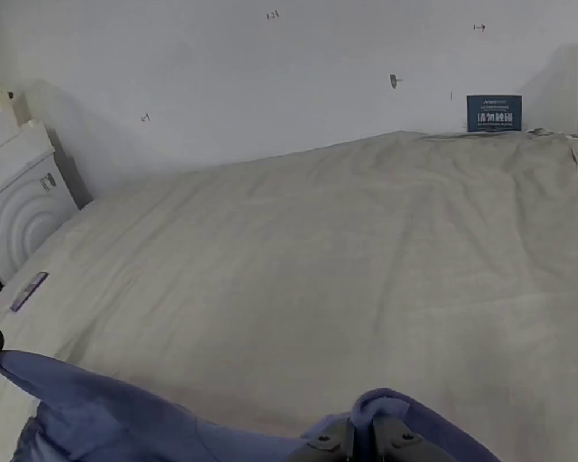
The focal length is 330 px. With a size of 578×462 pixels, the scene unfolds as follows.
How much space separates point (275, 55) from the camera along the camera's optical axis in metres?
1.003

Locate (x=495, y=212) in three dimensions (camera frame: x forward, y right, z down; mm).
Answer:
(472, 341, -41)

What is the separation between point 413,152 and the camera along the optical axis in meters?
0.797

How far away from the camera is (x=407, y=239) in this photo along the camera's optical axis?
485 mm

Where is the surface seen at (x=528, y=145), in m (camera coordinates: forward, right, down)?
(0.680, 0.600, -0.248)

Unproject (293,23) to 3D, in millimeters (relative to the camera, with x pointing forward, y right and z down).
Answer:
(928, -23, -661)

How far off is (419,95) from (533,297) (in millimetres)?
805

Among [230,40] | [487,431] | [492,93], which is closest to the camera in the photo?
[487,431]

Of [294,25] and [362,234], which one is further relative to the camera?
[294,25]

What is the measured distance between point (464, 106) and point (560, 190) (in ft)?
1.733

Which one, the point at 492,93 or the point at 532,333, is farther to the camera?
the point at 492,93

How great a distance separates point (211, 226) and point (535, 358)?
66.5 cm

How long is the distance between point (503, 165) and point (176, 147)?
3.918ft

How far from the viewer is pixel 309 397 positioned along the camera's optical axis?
1.052 ft

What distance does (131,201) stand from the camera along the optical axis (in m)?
1.189

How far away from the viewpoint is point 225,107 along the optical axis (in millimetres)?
1160

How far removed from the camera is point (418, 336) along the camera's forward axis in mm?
335

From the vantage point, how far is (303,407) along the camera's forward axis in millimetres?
314

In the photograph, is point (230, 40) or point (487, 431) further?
point (230, 40)

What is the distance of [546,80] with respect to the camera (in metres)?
0.732

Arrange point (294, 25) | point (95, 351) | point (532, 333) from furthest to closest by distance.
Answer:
point (294, 25) > point (95, 351) > point (532, 333)

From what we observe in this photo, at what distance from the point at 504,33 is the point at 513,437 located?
1.034m

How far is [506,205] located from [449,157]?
0.279 meters
